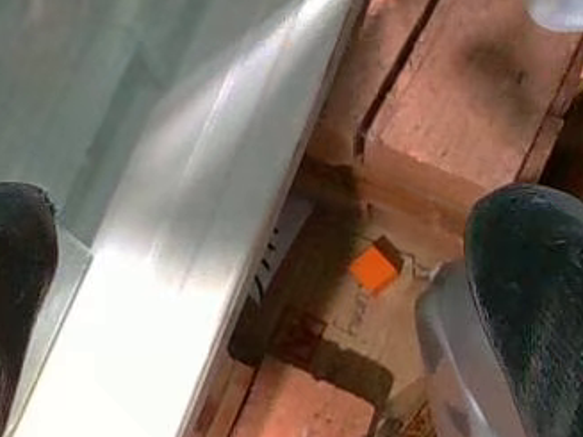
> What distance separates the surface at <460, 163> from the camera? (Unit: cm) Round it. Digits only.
44
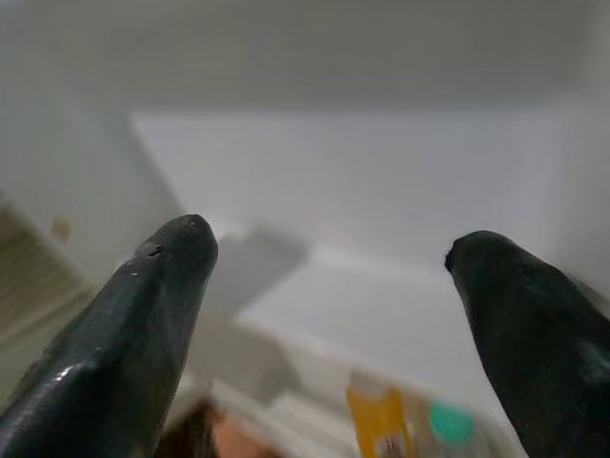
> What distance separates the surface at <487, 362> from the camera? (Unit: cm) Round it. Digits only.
8
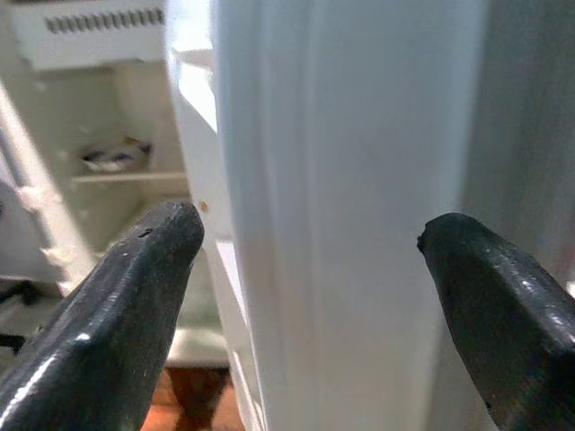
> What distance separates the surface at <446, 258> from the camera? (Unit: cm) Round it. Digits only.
9
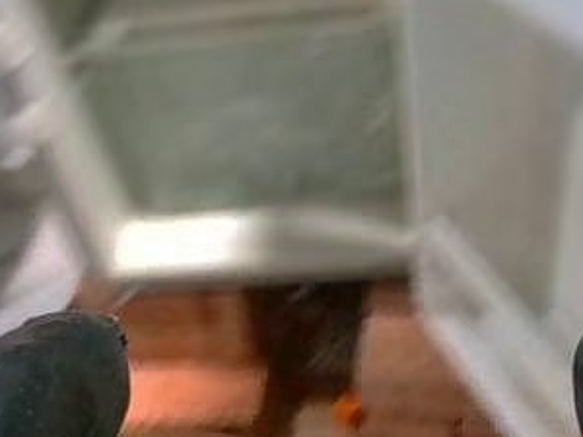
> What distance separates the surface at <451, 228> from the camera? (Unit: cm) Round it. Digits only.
61
